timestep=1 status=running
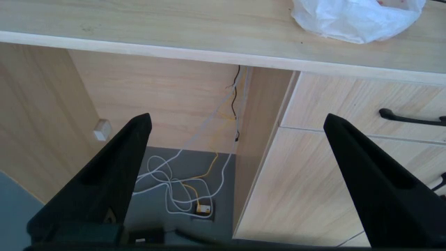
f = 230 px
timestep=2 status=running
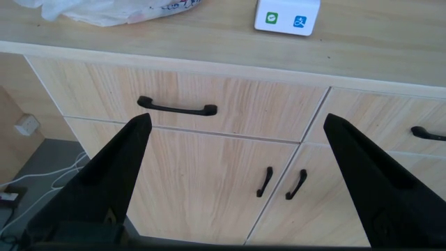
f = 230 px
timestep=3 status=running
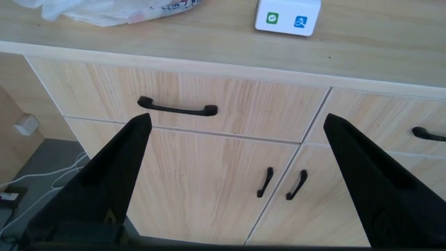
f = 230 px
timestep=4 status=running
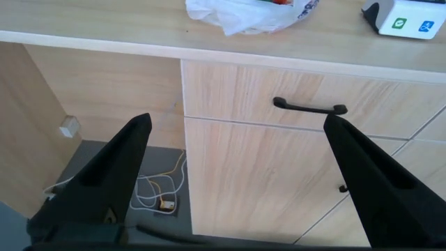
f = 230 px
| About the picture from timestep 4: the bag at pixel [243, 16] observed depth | 0.313 m |
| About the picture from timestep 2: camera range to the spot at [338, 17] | 0.458 m |
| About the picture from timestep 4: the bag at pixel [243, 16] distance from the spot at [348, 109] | 0.246 m |
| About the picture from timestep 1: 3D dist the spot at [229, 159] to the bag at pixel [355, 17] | 1.064 m |
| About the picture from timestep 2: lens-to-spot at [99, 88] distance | 0.368 m |
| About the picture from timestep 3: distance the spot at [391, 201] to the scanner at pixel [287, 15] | 0.351 m |
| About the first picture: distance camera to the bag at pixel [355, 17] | 0.328 m |
